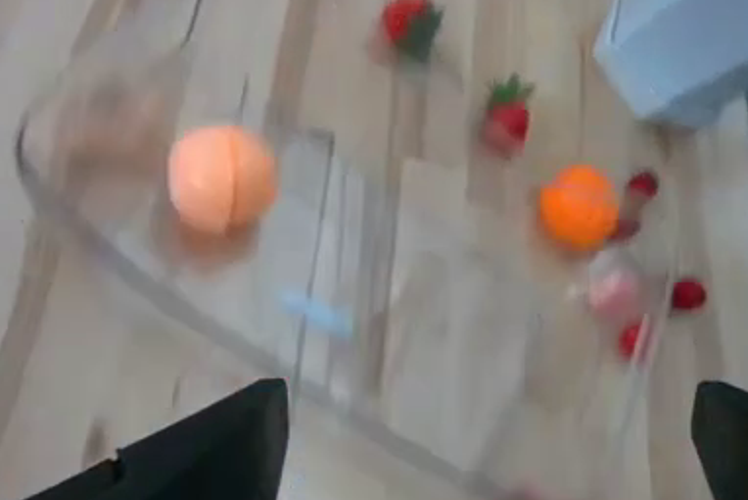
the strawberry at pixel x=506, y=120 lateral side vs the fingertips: right
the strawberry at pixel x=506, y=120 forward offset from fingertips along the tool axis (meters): 0.332
